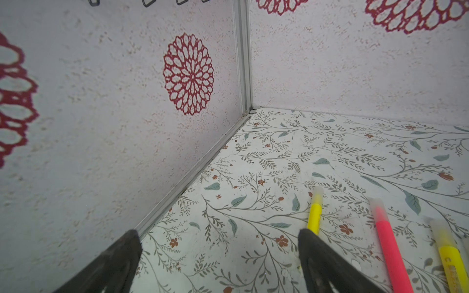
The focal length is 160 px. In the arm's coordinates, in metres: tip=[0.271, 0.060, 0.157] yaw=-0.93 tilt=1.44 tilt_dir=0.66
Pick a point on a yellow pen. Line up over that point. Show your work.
Yellow pen: pixel (315, 215)
Where the gripper would land: below the image
Error right in the image ~ 0.120 m
Error up in the image ~ 0.092 m
Image right, in the arm's axes = (cos(yaw), sin(yaw)) = (cos(-0.93), sin(-0.93)) = (0.598, -0.802)
Image up, in the arm's axes = (-sin(yaw), cos(yaw)) = (0.802, 0.598)
Move = error right * image right + error up * image up = 0.120 * (0.598, -0.802) + 0.092 * (0.802, 0.598) = (0.146, -0.041) m
Goal = tip + move = (0.271, 0.060) + (0.146, -0.041) = (0.417, 0.019) m
Distance to move = sqrt(0.146**2 + (-0.041)**2) = 0.152 m
Lined up to begin with (within 0.02 m)? 0.152 >= 0.02, so no
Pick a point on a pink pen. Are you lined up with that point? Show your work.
Pink pen: pixel (390, 248)
Where the gripper would land: below the image
Error right in the image ~ 0.185 m
Error up in the image ~ 0.046 m
Image right, in the arm's axes = (cos(yaw), sin(yaw)) = (cos(-0.93), sin(-0.93)) = (0.598, -0.802)
Image up, in the arm's axes = (-sin(yaw), cos(yaw)) = (0.802, 0.598)
Move = error right * image right + error up * image up = 0.185 * (0.598, -0.802) + 0.046 * (0.802, 0.598) = (0.148, -0.121) m
Goal = tip + move = (0.271, 0.060) + (0.148, -0.121) = (0.419, -0.061) m
Distance to move = sqrt(0.148**2 + (-0.121)**2) = 0.191 m
Lined up (within 0.02 m)? 0.191 >= 0.02, so no
